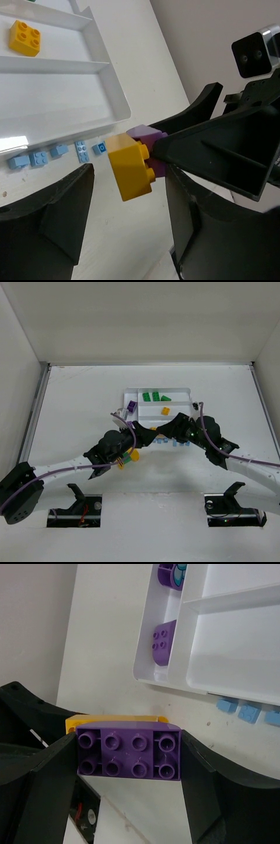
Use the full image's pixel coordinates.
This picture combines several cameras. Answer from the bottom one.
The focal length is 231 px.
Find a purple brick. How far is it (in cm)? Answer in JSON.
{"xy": [128, 739], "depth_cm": 13.2}
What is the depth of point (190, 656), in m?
0.301
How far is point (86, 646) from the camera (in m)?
0.565
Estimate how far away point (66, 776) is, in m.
0.117
